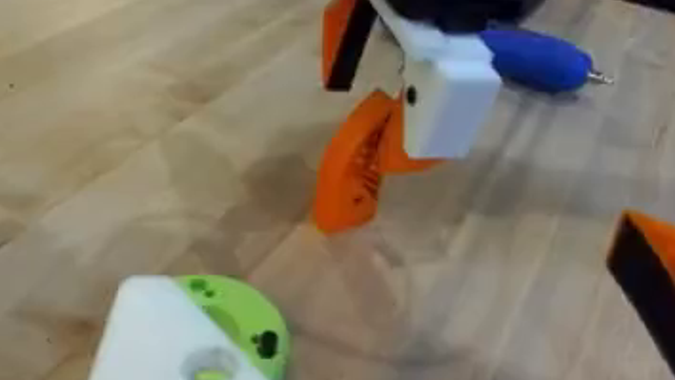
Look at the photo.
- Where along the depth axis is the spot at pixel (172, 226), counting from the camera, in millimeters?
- ~438 mm
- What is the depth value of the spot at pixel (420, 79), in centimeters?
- ~35.2 cm
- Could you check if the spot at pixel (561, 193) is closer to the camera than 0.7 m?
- yes
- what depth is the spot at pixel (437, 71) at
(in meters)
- ~0.335 m
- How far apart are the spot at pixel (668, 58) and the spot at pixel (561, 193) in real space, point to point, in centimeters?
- ~33.3 cm
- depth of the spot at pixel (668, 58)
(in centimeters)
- ~76.0 cm
